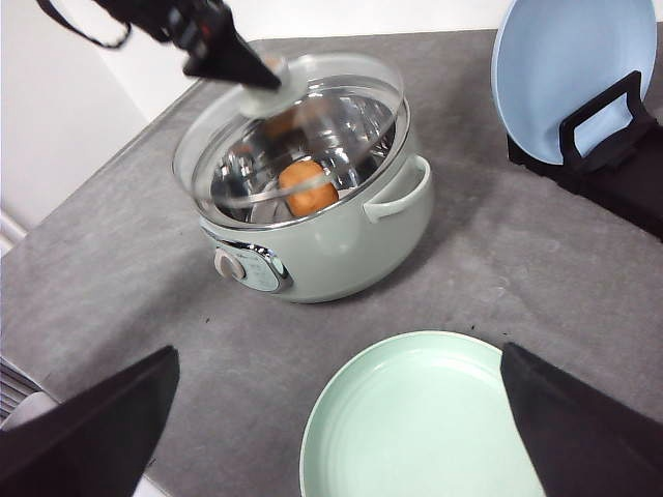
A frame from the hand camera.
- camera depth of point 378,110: 505 mm
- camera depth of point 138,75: 1409 mm
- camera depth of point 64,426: 82 mm
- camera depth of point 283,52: 968 mm
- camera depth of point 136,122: 1574 mm
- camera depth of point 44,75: 1316 mm
